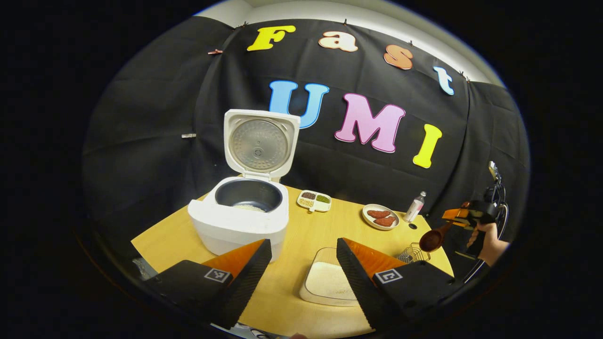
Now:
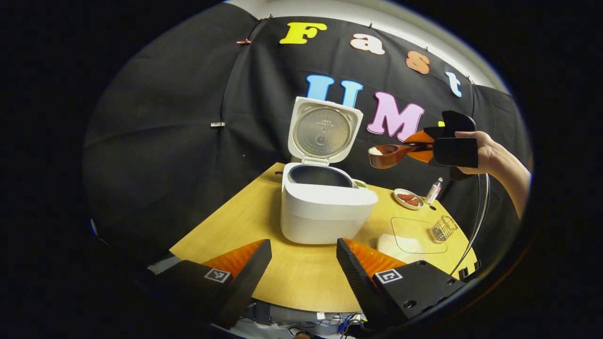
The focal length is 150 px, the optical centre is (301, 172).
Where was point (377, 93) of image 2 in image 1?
[346, 95]
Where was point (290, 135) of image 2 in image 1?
[226, 149]
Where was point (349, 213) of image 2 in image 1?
[245, 239]
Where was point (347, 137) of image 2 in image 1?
[286, 150]
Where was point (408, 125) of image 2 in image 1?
[385, 130]
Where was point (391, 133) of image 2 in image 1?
[364, 141]
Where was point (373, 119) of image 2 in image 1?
[341, 125]
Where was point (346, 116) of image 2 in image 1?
[280, 126]
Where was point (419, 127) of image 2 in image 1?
[398, 132]
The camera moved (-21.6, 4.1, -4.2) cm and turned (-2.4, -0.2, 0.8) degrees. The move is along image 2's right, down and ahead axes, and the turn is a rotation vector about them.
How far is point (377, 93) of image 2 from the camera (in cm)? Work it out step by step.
Same point in image 1: (346, 95)
Lens distortion: too large to triangulate
Estimated depth ≈ 68.9 cm
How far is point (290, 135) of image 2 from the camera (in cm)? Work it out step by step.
Same point in image 1: (226, 149)
Lens distortion: too large to triangulate
Estimated depth ≈ 50.3 cm
